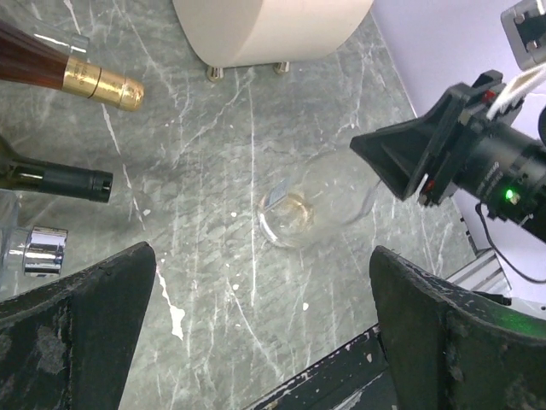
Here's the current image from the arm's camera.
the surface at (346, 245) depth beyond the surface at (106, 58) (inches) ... 4.1
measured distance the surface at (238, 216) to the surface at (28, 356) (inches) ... 16.7
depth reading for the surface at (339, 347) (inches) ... 20.2
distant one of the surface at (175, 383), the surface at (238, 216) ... surface at (238, 216)
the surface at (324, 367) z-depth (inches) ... 19.4
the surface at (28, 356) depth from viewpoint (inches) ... 2.8
